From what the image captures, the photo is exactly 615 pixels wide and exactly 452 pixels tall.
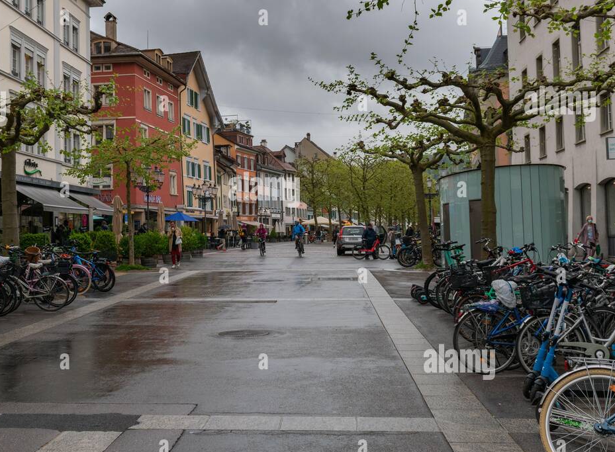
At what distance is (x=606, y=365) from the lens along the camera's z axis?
4.46 metres

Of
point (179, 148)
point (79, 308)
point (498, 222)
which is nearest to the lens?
point (79, 308)

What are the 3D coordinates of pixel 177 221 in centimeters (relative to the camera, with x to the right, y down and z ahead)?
(-798, -28, 4256)

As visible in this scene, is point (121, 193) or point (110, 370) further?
point (121, 193)

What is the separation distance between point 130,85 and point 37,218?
15312mm

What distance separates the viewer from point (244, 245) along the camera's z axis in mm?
52351

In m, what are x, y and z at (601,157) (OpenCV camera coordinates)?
(11.10, -2.61, 27.36)

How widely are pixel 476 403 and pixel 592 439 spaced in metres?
2.12

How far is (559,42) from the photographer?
3219cm

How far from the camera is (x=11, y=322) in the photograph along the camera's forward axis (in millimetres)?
12172

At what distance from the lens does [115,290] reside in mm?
18357

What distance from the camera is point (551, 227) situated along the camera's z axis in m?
20.0

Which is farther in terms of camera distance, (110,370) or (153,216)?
(153,216)

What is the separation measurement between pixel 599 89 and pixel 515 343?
465 inches

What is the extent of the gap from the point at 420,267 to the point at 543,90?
26.8 ft

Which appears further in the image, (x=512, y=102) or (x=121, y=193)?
(x=121, y=193)

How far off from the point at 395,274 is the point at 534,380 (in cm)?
1761

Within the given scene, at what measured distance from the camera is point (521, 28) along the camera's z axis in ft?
35.1

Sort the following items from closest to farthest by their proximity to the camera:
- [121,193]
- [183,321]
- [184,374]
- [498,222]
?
[184,374]
[183,321]
[498,222]
[121,193]

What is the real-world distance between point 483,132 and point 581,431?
13.9m

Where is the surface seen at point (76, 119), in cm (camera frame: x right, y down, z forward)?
(-627, -289, 1872)

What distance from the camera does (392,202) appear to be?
7594 cm

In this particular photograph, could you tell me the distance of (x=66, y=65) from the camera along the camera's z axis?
35491mm
